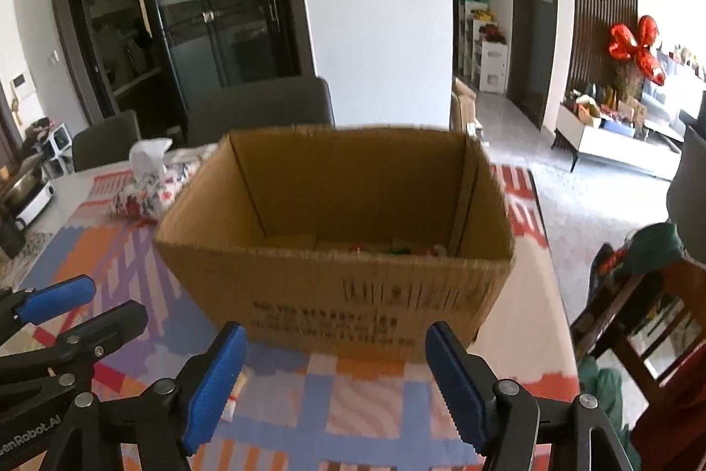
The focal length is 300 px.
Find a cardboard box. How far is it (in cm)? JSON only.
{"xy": [278, 193], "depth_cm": 31.8}
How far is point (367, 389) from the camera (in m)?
0.24
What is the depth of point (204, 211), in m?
0.24
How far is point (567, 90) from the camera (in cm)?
153.9
